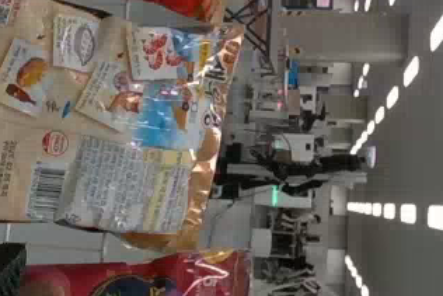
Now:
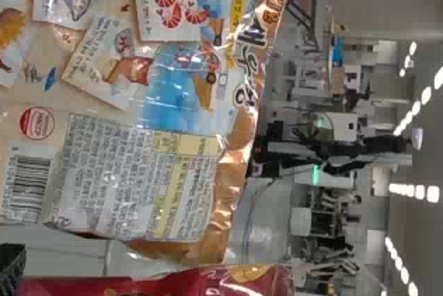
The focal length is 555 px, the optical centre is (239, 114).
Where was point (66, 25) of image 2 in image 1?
[77, 69]
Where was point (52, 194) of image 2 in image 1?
[66, 197]
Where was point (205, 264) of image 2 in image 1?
[182, 250]
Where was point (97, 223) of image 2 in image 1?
[100, 219]
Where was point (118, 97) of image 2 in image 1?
[116, 122]
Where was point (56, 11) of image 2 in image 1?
[69, 59]
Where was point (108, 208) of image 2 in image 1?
[109, 207]
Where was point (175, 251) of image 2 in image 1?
[159, 242]
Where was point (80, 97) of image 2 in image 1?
[88, 122]
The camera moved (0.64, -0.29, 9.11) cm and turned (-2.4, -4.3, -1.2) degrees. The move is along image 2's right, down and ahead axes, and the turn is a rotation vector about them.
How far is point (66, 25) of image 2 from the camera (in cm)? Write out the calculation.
Same point in image 1: (77, 69)
Lens distortion: small
Corrected for the turn = (77, 69) rotated by (2.4, 4.3, 1.2) degrees = (122, 44)
Shift in x = 122 − 66 = 56 px
Pixels from centre = 122 − 239 = -117 px
Depth = (focal length × move right − pixels from centre × move ahead) / shift = (555 × 0.64 − (-117) × 9.11) / 56 = (355.2 − (-1065.87)) / 56 = 1421.07 / 56 = 25.4 cm
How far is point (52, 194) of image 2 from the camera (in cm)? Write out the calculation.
Same point in image 1: (66, 197)
Lens distortion: small
Corrected for the turn = (66, 197) rotated by (2.4, 4.3, 1.2) degrees = (110, 169)
Shift in x = 110 − 52 = 58 px
Pixels from centre = 110 − 239 = -129 px
Depth = (focal length × move right − pixels from centre × move ahead) / shift = (555 × 0.64 − (-129) × 9.11) / 58 = (355.2 − (-1175.19)) / 58 = 1530.39 / 58 = 26.4 cm
